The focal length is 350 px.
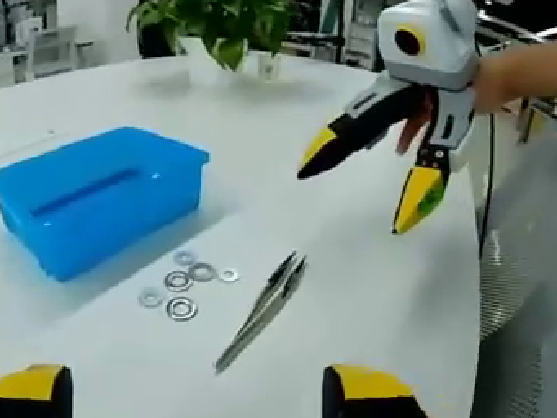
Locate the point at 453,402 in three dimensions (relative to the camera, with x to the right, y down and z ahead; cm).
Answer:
(11.7, 11.5, 17.1)

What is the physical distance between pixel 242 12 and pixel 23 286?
0.660 m

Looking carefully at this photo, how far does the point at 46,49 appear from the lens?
2076 millimetres

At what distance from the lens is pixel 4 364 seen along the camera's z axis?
133mm

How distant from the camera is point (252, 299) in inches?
8.90

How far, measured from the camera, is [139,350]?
0.565 ft

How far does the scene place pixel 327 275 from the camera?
0.857 ft

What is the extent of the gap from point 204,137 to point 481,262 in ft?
1.308

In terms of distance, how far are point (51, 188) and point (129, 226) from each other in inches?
4.23

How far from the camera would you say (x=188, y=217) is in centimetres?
29.7

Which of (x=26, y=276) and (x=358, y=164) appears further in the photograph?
(x=358, y=164)

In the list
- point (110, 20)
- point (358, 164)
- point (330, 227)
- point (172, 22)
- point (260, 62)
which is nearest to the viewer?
point (330, 227)

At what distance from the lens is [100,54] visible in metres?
2.614

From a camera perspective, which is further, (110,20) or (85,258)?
(110,20)

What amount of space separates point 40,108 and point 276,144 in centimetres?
48.6

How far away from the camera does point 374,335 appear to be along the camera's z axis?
0.214 meters

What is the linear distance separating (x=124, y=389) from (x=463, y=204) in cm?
43.7

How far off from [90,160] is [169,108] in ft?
1.058

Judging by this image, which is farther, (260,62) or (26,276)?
(260,62)

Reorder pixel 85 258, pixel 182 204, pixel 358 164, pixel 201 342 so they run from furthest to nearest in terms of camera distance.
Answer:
pixel 358 164
pixel 182 204
pixel 85 258
pixel 201 342

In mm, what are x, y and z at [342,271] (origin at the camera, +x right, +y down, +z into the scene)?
(52, 49, 268)

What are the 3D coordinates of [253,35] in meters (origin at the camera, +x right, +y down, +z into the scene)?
(-0.038, -0.389, 0.705)

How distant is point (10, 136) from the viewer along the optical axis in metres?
0.413
